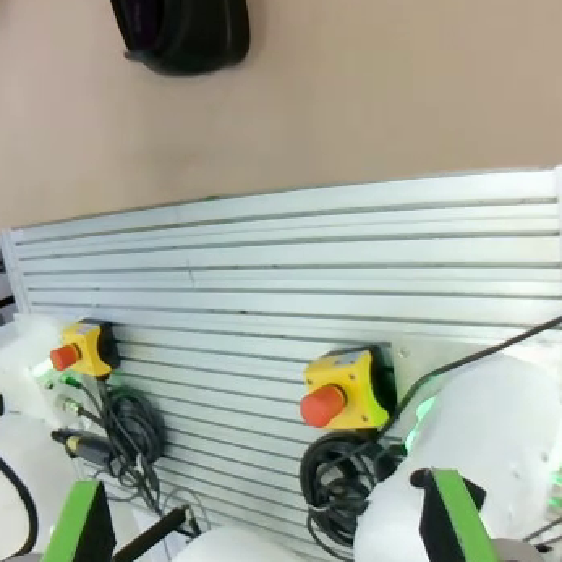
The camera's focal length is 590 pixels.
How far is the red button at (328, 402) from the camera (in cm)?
61.6
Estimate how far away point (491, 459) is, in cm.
43.6
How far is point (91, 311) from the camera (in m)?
0.971
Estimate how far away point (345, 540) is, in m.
0.738
